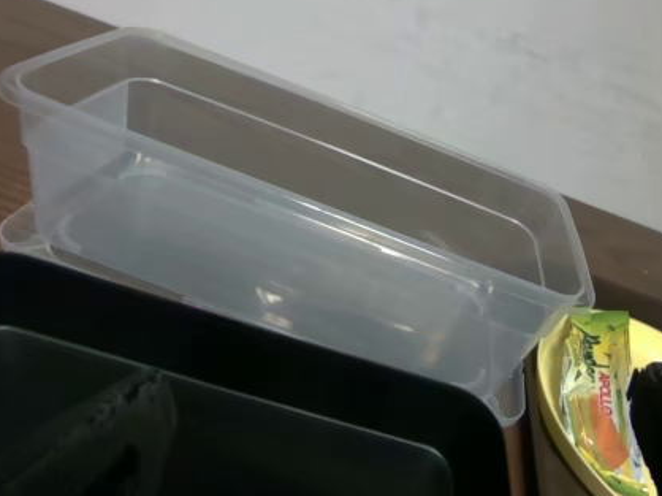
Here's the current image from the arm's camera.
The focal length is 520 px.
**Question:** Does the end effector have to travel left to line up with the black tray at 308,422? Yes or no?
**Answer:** yes

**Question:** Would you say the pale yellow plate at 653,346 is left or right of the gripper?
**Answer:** right

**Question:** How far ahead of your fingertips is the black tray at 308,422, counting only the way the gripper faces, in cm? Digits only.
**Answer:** 11.8

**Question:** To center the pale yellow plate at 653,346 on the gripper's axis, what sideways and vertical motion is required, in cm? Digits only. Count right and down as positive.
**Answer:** [20.1, 20.1]

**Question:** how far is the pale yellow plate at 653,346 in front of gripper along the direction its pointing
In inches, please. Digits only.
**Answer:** 9.7

